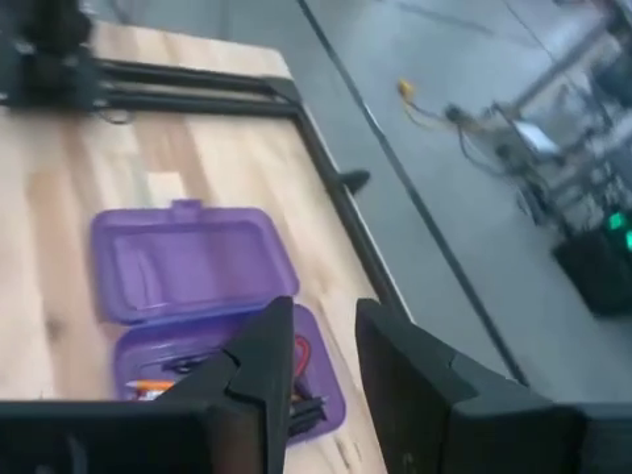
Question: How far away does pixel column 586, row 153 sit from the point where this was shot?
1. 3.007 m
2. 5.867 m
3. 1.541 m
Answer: 1

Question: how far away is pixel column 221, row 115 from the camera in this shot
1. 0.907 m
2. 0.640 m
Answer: 2

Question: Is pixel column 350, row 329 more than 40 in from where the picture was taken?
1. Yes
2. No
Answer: 2

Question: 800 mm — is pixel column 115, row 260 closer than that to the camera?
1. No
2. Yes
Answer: 2

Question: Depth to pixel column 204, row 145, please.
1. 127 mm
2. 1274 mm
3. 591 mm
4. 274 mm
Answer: 3

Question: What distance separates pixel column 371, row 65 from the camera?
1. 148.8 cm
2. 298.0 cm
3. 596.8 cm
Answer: 2

